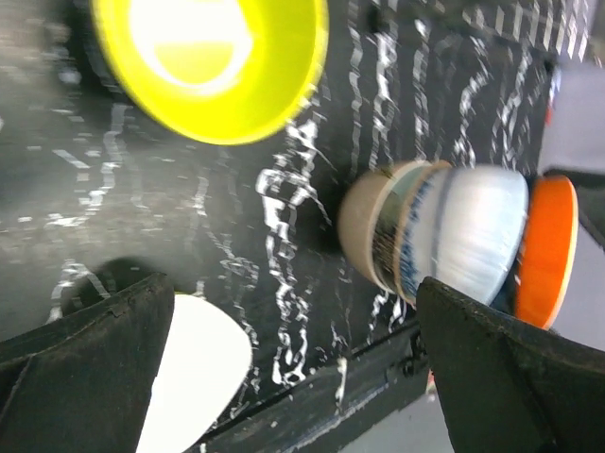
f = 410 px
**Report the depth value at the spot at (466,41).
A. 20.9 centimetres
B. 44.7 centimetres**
B

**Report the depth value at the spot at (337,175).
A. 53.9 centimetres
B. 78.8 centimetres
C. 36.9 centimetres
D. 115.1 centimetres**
C

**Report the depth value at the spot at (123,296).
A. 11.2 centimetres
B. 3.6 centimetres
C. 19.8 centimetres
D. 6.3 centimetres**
A

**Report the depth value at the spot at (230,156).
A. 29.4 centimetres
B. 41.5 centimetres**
A

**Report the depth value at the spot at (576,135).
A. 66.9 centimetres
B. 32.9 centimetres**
A

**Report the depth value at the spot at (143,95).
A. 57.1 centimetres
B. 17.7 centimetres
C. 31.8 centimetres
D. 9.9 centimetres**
B

